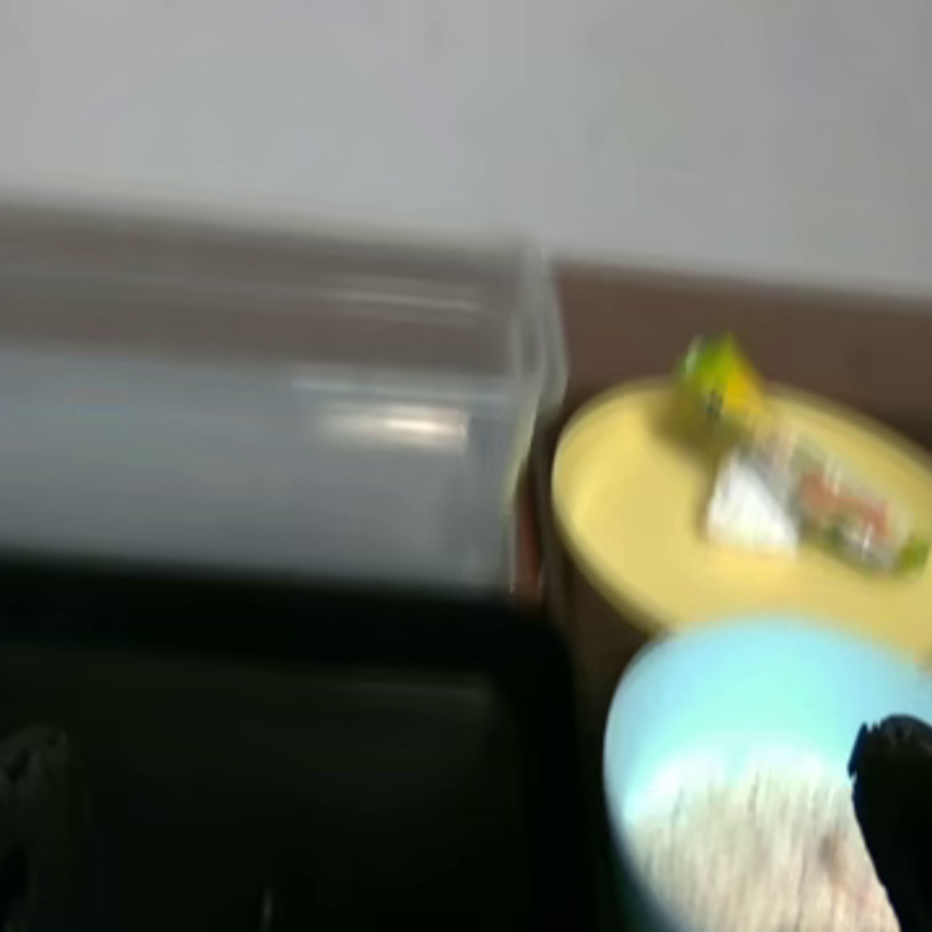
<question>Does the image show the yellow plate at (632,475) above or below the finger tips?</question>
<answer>above</answer>
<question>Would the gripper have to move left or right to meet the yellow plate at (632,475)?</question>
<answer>right</answer>
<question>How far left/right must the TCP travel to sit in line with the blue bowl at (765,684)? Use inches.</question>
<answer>right by 3.7 inches</answer>
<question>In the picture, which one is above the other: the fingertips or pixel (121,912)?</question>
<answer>the fingertips</answer>
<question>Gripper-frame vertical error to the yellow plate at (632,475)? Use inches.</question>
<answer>down by 4.0 inches</answer>
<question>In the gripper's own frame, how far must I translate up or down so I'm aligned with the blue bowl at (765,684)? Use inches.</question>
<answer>down by 4.1 inches</answer>
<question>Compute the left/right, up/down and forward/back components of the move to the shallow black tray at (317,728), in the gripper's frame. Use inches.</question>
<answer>left by 1.8 inches; down by 4.8 inches; forward by 5.3 inches</answer>
